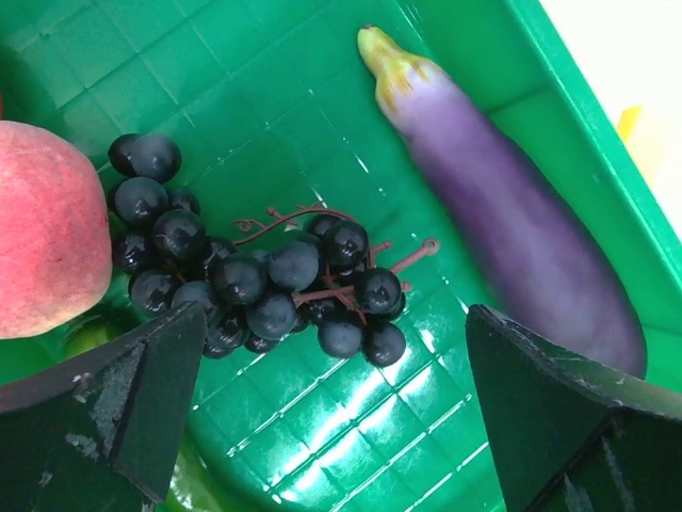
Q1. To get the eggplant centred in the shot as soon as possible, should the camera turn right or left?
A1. Right

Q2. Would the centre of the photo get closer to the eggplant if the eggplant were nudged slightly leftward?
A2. Yes

